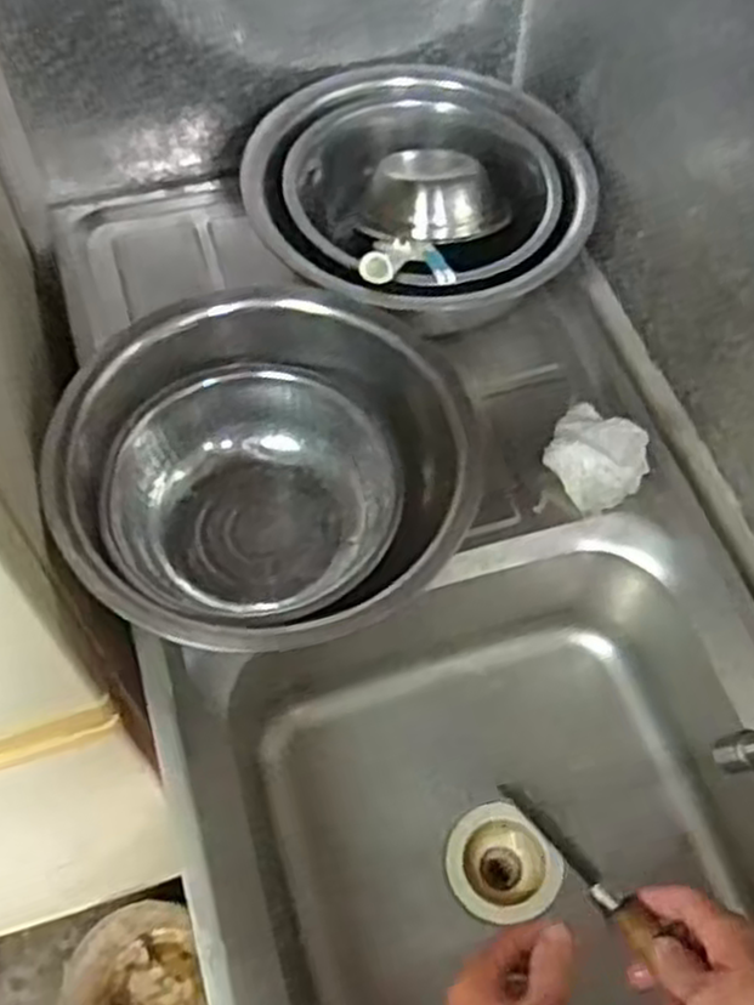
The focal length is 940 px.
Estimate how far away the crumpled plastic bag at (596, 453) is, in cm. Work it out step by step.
Edges: (588, 403), (588, 517)
Physical size ≈ 10.1 cm
Apparent size = 517 - 403 = 114 px
Distance = focal length * physical size / apparent size = 940 * 10.1 / 114 = 83.3 cm
